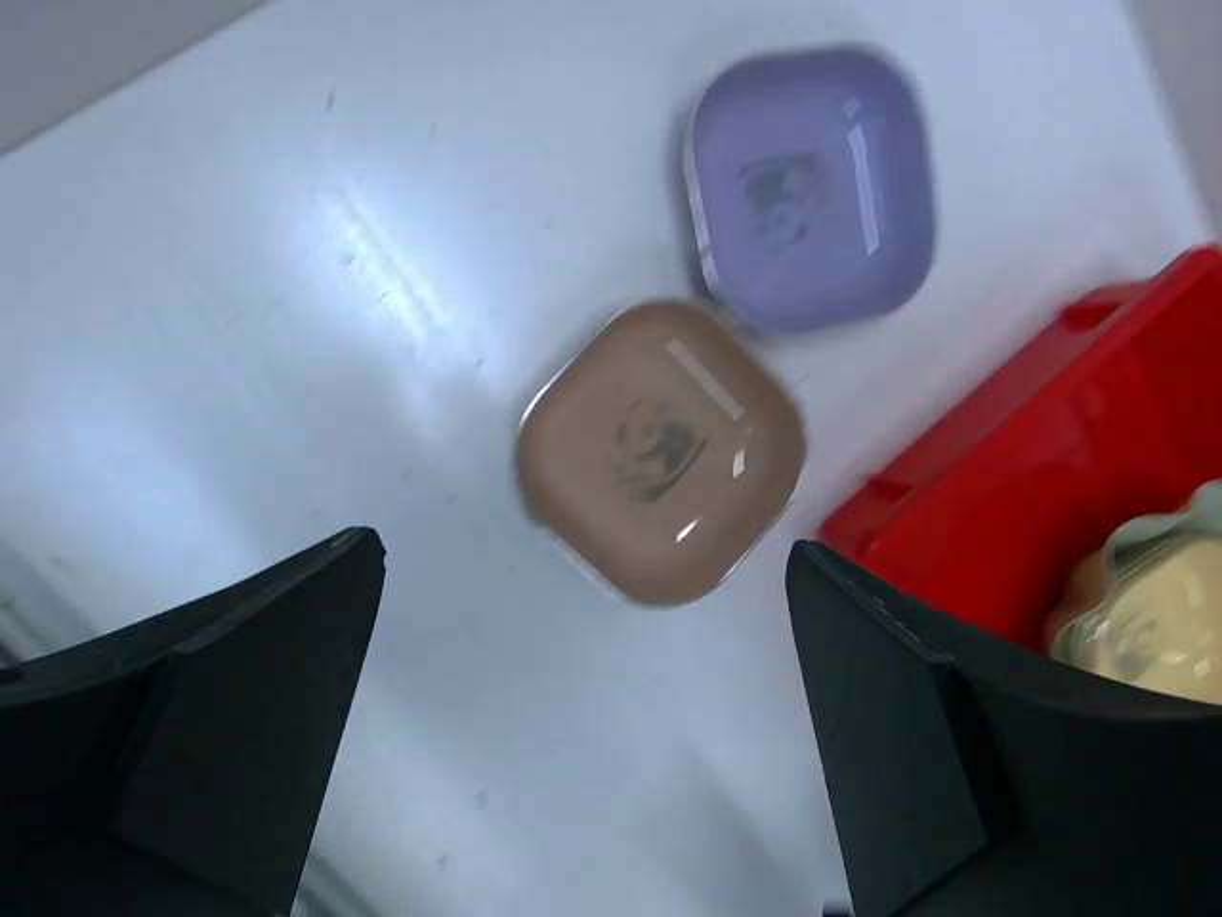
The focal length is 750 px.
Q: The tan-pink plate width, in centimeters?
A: 14.1
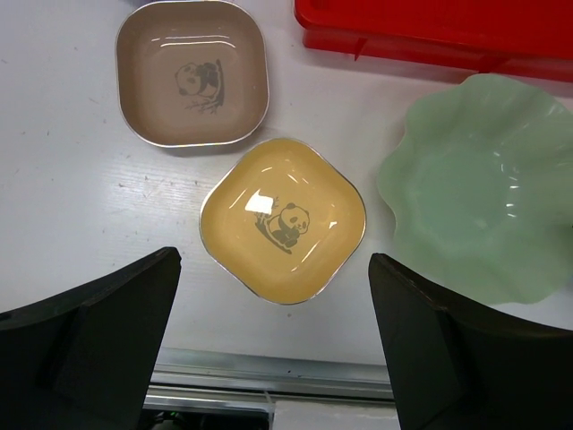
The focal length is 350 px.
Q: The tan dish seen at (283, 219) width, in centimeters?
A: 14.4
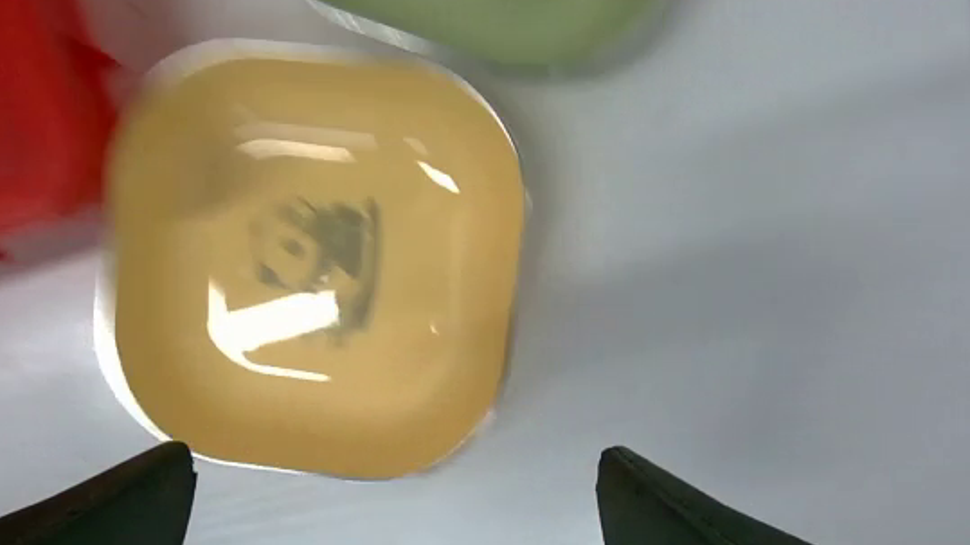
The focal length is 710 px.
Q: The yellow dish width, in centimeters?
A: 14.3
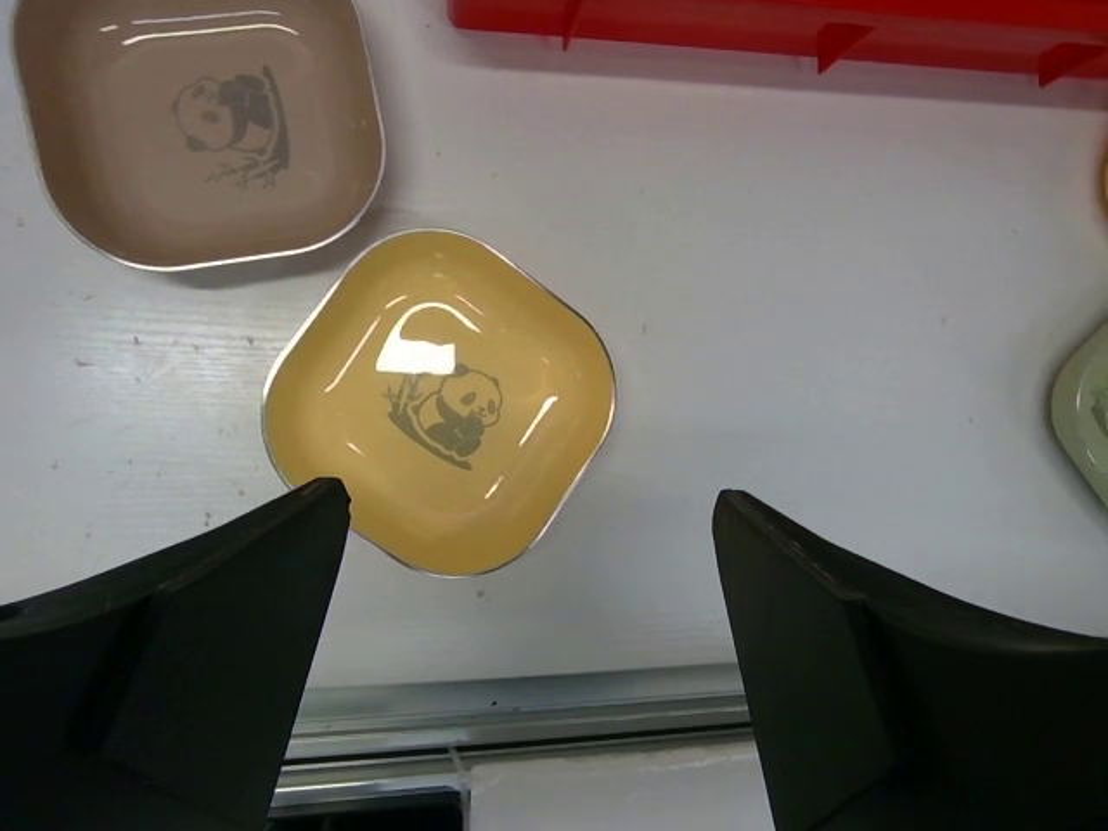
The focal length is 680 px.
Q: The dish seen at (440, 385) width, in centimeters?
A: 14.6
